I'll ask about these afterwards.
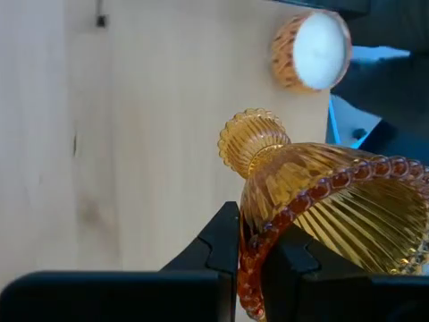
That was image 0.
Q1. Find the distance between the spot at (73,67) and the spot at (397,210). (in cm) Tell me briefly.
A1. roughly 33.0 centimeters

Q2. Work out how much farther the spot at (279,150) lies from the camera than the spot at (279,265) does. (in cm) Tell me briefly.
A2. Just about 5.2 centimeters.

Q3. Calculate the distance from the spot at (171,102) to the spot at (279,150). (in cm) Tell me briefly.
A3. approx 12.1 centimeters

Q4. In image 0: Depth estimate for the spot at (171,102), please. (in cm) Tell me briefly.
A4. About 21.9 centimeters.

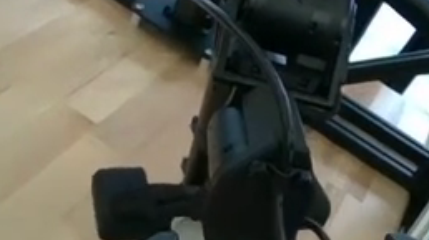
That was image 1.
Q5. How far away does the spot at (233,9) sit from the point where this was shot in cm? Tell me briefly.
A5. I'd say 32.4 centimeters.

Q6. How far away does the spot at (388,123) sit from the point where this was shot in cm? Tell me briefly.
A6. Approximately 70.3 centimeters.

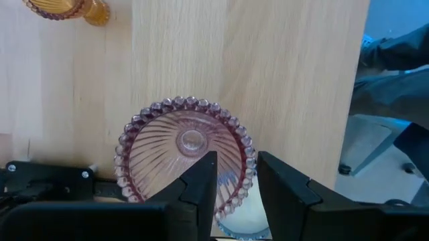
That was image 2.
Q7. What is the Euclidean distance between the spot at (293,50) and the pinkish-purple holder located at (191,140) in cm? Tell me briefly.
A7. Roughly 12.4 centimeters in a straight line.

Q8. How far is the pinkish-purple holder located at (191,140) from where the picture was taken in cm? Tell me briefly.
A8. Its depth is about 12.8 centimeters.

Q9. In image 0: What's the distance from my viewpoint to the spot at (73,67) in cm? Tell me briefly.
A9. 31.7 centimeters, roughly.

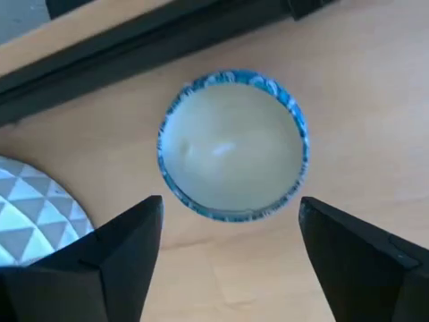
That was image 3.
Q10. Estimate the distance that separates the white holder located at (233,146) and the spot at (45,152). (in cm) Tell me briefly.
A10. Just about 11.6 centimeters.

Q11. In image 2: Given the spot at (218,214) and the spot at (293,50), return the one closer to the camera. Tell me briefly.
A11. The spot at (218,214) sits closer.

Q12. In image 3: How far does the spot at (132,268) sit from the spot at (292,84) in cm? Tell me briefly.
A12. The distance is about 10.4 centimeters.

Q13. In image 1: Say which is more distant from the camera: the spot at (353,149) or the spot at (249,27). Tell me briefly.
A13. The spot at (353,149).

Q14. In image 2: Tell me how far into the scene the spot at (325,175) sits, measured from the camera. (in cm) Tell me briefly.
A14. The spot at (325,175) sits about 20.7 centimeters away.

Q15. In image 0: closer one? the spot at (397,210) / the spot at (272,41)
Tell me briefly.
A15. The spot at (397,210) is nearer the lens.

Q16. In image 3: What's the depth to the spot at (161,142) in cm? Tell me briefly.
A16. I'd estimate 11.6 centimeters.

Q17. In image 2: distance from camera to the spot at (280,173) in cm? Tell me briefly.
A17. About 7.9 centimeters.

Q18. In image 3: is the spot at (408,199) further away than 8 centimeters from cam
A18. yes

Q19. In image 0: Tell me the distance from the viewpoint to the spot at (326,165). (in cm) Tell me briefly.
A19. It's about 8.8 centimeters away.

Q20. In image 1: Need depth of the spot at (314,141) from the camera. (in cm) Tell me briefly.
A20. Close to 66.2 centimeters.

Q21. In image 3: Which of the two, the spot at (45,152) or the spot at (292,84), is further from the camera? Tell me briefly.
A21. The spot at (45,152) is the farther one.

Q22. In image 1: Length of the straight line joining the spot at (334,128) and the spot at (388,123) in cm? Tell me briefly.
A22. Roughly 8.6 centimeters in a straight line.

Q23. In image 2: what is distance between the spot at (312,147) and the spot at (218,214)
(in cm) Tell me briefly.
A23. Approximately 12.5 centimeters.

